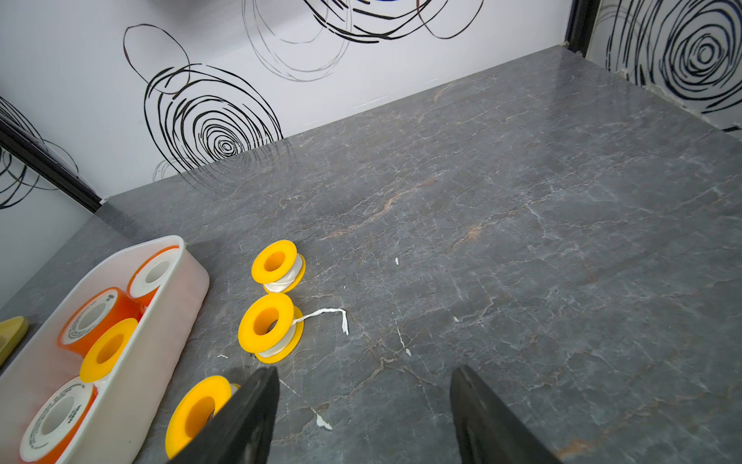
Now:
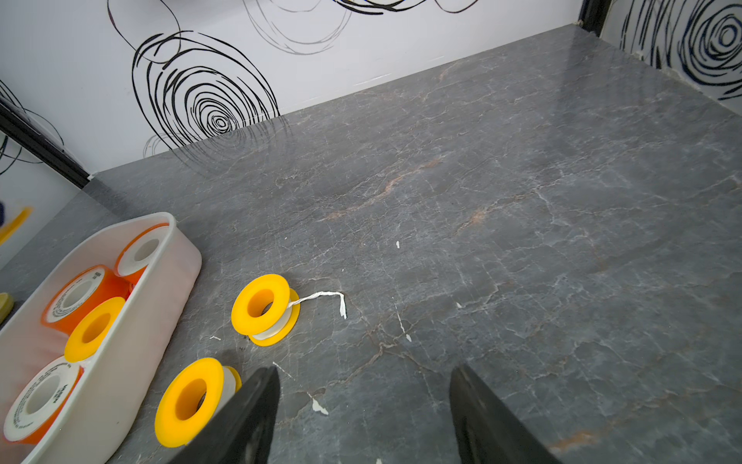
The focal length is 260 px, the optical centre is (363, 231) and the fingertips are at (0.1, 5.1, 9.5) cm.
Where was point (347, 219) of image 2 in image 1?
[348, 237]
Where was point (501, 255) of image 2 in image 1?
[496, 269]
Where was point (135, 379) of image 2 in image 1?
[146, 399]
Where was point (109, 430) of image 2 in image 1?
[121, 449]
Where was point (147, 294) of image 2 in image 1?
[158, 315]
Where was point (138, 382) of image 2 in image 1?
[148, 402]
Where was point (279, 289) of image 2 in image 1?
[283, 307]
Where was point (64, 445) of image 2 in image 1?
[79, 462]
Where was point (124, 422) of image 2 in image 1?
[135, 441]
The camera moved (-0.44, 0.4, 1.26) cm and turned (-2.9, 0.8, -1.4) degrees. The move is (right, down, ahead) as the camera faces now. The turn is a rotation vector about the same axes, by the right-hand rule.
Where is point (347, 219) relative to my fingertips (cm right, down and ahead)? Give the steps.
Match in image 1: (348, 237)
Lens distortion: small
Without the rotation = (348, 237) rotated by (2.9, -0.8, 1.4) degrees = (344, 223)
Shift in y = 223 - 219 = 4 px, too small to triangulate
Depth by eye ≈ 31.4 cm
Right of the camera ≈ -2.0 cm
Down from the camera ≈ -1.3 cm
Offset = (right, down, depth) - fingertips = (-2.0, -1.3, 31.4) - (0.1, 5.1, 9.5) = (-2.1, -6.4, 21.9) cm
Would the fingertips close on that exact spot? no
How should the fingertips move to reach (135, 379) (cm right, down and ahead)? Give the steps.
Match in image 1: (146, 399)
Lens distortion: small
Without the rotation = (146, 399) rotated by (2.9, -0.8, 1.4) degrees = (143, 378)
Shift in x = 143 - 135 = 8 px, too small to triangulate
Depth by eye ≈ 23.1 cm
Right of the camera ≈ -20.3 cm
Down from the camera ≈ 12.4 cm
Offset = (right, down, depth) - fingertips = (-20.3, 12.4, 23.1) - (0.1, 5.1, 9.5) = (-20.4, 7.3, 13.6) cm
Would the fingertips close on that exact spot? no
